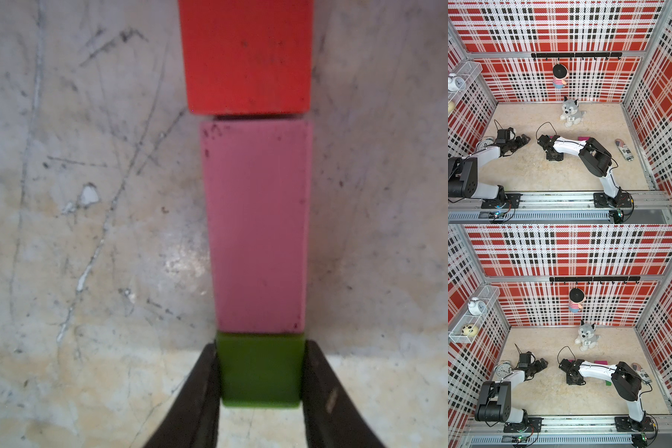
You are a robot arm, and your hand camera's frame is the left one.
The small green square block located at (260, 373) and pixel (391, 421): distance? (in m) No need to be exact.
about 0.07 m
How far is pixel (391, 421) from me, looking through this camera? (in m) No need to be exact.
about 0.10 m
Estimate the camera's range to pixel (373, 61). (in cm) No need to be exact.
about 7 cm
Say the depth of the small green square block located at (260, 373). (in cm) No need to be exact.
about 9 cm
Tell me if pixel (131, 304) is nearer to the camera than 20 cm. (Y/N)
Y
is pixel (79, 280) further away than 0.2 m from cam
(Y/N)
N
